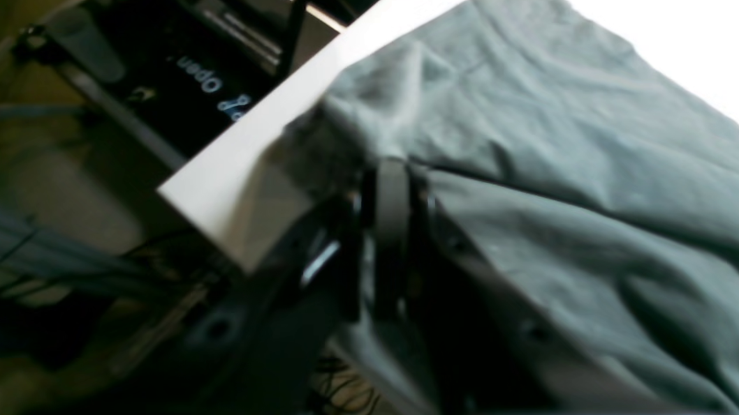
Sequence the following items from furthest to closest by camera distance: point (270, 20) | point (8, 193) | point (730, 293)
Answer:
point (8, 193) > point (270, 20) > point (730, 293)

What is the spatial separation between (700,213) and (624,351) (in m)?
0.115

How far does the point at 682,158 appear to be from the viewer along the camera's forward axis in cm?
27.0

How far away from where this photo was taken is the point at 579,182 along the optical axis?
0.853ft

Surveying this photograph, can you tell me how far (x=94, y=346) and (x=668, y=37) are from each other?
4.044ft

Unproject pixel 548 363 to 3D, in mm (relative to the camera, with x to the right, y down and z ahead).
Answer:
(27, 23, 56)

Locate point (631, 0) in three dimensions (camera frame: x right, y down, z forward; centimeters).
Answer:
(26.7, -21.1, 37.9)

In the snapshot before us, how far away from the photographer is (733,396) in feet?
0.689

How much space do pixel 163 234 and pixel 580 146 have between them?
3.485 feet

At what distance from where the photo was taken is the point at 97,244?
1041 mm

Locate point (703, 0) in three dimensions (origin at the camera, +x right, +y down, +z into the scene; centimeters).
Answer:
(34.2, -21.3, 37.8)

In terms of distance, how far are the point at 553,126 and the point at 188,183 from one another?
0.928 feet

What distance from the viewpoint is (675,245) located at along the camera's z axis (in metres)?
0.247

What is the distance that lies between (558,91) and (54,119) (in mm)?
1480

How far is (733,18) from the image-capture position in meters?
0.366

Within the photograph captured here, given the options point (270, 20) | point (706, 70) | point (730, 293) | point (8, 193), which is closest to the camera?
point (730, 293)

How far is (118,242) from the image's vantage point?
1043 mm

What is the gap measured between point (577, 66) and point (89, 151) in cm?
133.5

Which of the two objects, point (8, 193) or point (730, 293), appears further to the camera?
point (8, 193)

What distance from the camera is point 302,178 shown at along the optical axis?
29.4cm

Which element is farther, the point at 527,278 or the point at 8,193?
the point at 8,193

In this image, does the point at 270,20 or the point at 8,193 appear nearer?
the point at 270,20

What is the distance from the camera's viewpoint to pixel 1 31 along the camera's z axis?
1.300 m
